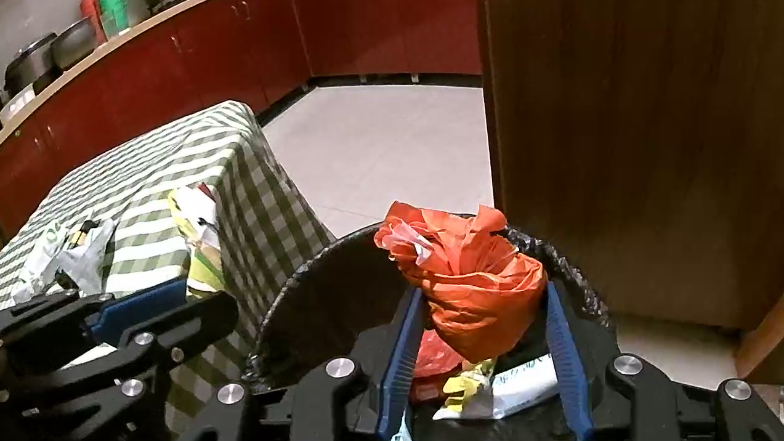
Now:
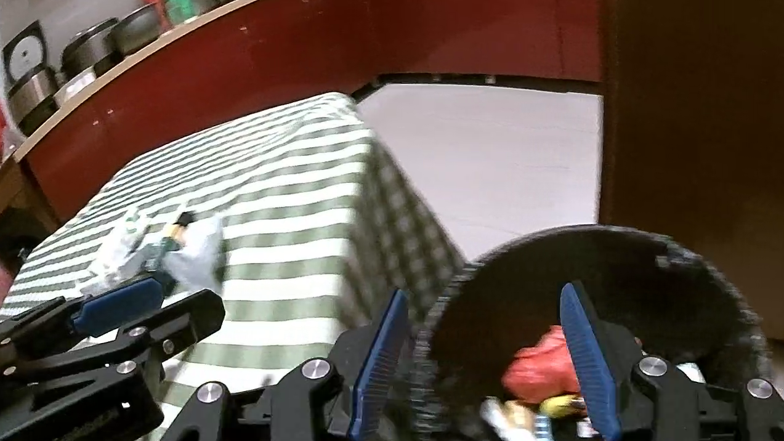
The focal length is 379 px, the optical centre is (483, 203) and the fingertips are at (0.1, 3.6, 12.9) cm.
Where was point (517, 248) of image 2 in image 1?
[357, 238]
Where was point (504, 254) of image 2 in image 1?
[343, 244]
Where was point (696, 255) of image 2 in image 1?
[539, 241]
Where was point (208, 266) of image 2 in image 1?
[91, 264]
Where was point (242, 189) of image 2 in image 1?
[134, 197]
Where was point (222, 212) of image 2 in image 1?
[116, 219]
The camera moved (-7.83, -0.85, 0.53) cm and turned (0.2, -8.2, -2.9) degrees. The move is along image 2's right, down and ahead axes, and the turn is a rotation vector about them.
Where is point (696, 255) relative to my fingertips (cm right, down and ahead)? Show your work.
In image 1: (539, 241)
Lens distortion: too large to triangulate
Estimated depth ≈ 23.0 cm
Right of the camera ≈ 14.7 cm
Down from the camera ≈ 3.6 cm
Offset = (right, down, depth) - fingertips = (14.7, 3.6, 23.0) - (0.1, 3.6, 12.9) = (14.6, 0.0, 10.1) cm
If I closed now, would that point be between the fingertips? no
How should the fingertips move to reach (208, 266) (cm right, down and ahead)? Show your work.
In image 1: (91, 264)
Lens distortion: too large to triangulate
Estimated depth ≈ 17.1 cm
Right of the camera ≈ -15.6 cm
Down from the camera ≈ 3.6 cm
Offset = (right, down, depth) - fingertips = (-15.6, 3.6, 17.1) - (0.1, 3.6, 12.9) = (-15.7, 0.0, 4.2) cm
If I closed now, would that point be between the fingertips? no
